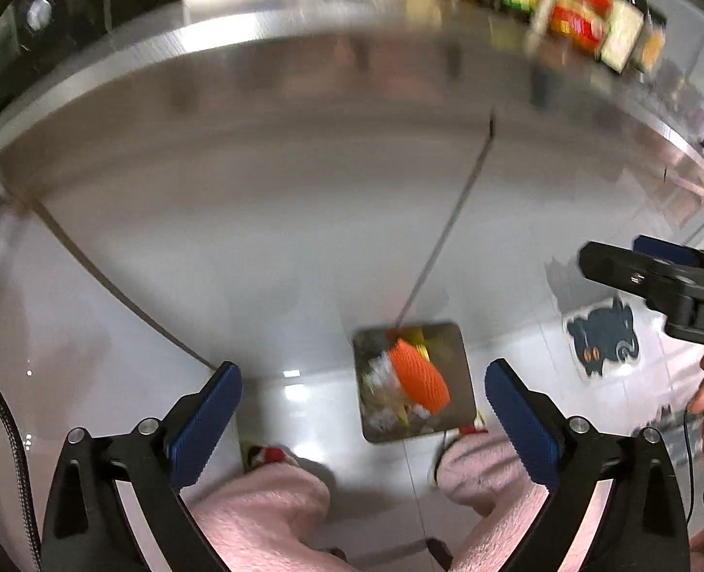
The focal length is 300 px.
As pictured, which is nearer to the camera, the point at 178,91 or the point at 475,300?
the point at 178,91

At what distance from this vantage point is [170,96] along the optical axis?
0.093 meters

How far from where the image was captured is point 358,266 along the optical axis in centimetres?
31.8

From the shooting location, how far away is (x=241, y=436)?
2.296ft

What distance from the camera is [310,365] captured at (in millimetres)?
689

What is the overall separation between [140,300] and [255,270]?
6.24 inches

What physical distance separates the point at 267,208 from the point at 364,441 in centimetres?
69.9

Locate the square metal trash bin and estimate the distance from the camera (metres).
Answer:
[458, 355], 0.492 metres

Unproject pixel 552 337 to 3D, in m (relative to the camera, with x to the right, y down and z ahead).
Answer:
(0.712, 0.189, 0.885)

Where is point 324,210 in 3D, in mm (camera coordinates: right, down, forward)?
(-22, -60, 232)

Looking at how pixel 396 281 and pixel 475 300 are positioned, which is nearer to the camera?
pixel 396 281

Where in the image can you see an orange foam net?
(418, 377)

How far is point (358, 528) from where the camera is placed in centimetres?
60.8

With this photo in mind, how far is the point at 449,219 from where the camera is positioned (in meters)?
0.270

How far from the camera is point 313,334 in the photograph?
491 millimetres

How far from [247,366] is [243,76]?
1.978 feet

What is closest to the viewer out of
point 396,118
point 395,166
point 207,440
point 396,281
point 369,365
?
point 207,440

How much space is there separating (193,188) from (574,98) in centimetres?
27.4

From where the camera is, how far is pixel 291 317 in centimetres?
40.8
